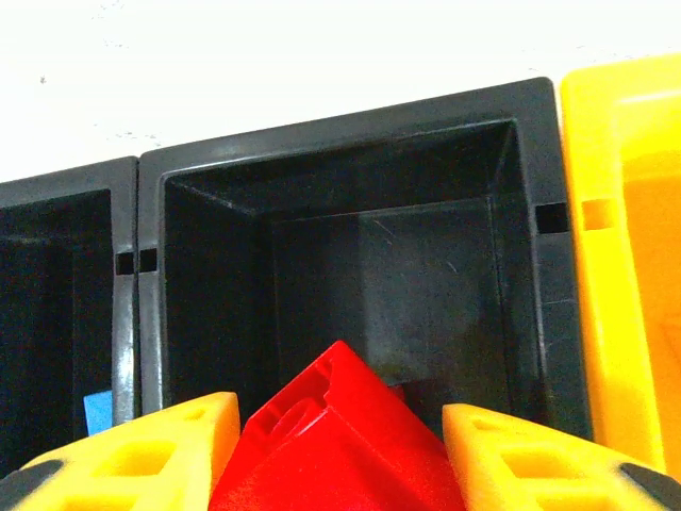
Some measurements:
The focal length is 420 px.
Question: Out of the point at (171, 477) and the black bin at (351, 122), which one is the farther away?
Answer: black bin at (351, 122)

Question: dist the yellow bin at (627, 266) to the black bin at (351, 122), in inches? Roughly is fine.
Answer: 3

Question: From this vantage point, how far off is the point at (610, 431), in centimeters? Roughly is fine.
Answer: 9

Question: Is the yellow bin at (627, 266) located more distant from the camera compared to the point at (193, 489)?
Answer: Yes

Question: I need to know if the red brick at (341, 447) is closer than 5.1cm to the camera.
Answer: No

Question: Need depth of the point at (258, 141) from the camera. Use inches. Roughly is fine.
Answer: 5

